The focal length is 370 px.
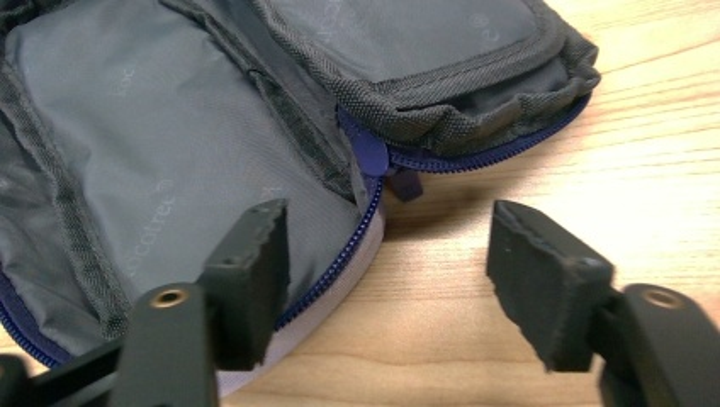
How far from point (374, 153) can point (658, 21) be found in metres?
0.127

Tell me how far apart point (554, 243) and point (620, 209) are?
0.065 meters

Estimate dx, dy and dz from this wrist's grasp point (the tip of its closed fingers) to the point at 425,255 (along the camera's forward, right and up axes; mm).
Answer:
(14, 14, -9)

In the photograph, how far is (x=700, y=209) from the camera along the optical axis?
11.2 centimetres

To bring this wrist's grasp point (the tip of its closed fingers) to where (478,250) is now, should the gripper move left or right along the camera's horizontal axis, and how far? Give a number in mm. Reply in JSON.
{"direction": "right", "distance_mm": 31}

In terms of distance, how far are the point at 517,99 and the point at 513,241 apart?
47 millimetres

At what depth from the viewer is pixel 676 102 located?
12.5cm

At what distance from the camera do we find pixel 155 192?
0.450 feet

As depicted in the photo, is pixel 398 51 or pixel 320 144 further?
pixel 320 144

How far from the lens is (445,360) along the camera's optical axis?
0.114 metres

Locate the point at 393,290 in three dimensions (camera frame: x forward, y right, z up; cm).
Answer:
(12.4, 1.2, -2.9)

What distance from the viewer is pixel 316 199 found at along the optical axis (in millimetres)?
123

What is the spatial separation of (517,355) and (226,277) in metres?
0.089

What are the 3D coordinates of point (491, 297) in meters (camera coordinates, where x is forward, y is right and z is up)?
(0.117, 0.042, -0.030)

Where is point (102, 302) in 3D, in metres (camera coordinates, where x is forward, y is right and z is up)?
(0.124, -0.087, -0.033)

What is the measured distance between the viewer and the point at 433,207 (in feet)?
0.430

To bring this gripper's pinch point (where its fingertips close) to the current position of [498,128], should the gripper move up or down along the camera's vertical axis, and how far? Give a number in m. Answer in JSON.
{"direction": "up", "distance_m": 0.030}

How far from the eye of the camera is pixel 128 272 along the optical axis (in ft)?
0.420

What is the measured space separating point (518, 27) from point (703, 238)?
84 millimetres

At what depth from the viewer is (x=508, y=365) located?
4.31 inches

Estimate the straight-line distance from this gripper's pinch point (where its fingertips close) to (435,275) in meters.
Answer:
0.025

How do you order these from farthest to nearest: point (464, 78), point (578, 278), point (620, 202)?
point (620, 202) → point (464, 78) → point (578, 278)

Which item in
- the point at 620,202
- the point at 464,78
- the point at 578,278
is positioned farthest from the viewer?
the point at 620,202

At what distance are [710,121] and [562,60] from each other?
0.054m

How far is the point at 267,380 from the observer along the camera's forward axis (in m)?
0.124

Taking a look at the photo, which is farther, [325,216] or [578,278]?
[325,216]
